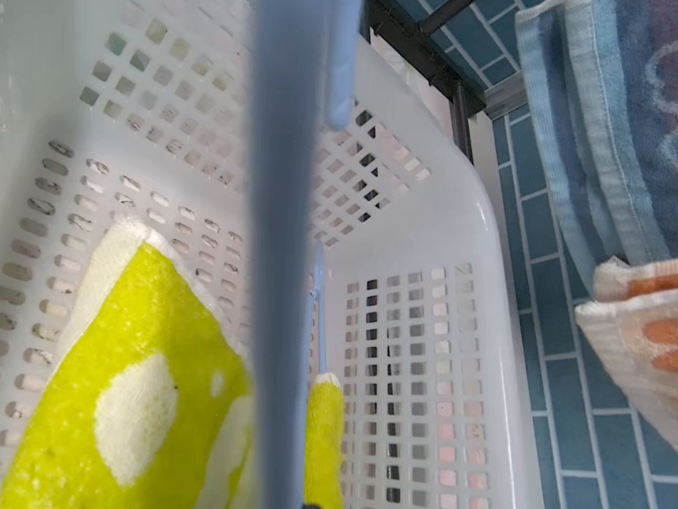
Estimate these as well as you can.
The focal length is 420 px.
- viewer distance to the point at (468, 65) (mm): 640
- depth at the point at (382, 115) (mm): 204
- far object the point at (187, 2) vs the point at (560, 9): point at (560, 9)
